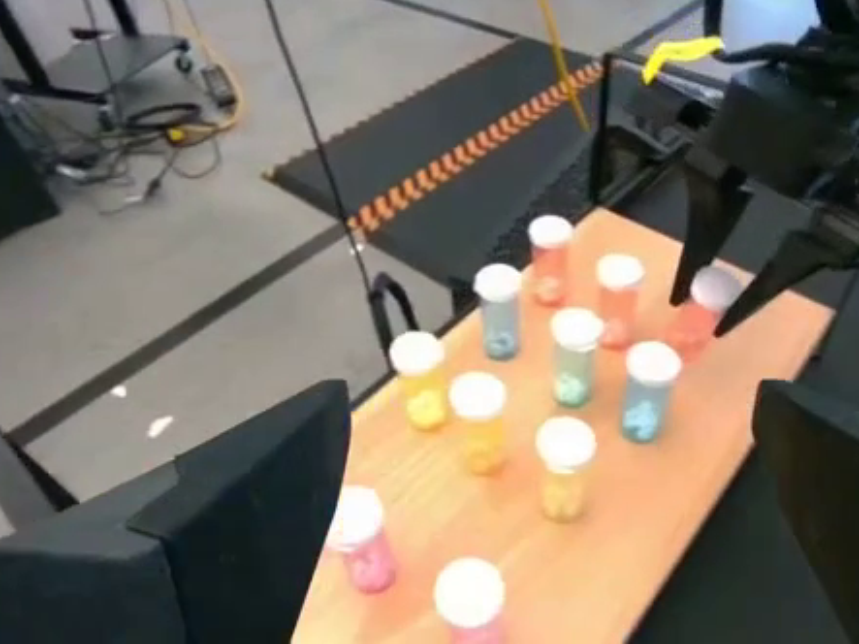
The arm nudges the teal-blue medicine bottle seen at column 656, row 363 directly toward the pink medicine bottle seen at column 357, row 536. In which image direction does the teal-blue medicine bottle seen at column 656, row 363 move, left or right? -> Left
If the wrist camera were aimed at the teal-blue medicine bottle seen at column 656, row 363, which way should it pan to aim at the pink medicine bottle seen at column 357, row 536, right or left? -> Left
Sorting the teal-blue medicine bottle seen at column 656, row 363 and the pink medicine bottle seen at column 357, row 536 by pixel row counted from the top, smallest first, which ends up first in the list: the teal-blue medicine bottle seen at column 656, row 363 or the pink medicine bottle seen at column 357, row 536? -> The teal-blue medicine bottle
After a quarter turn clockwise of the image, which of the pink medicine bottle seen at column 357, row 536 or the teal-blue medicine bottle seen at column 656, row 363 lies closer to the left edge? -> The pink medicine bottle
